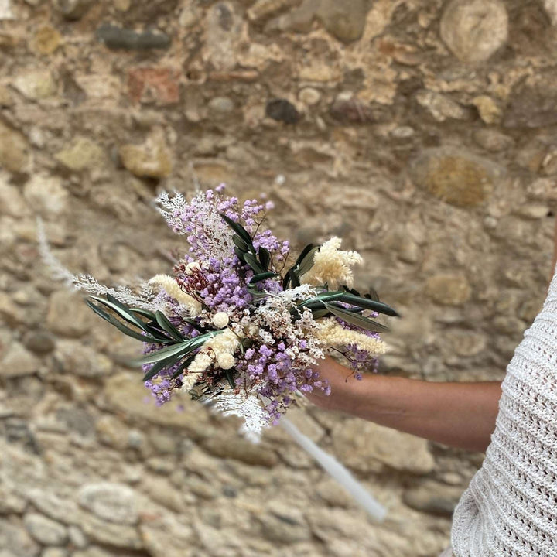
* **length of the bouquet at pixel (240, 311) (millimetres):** 310
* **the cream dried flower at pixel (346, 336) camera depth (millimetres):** 793
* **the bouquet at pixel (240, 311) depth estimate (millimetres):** 791
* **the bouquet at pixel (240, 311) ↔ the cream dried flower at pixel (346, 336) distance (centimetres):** 9.6
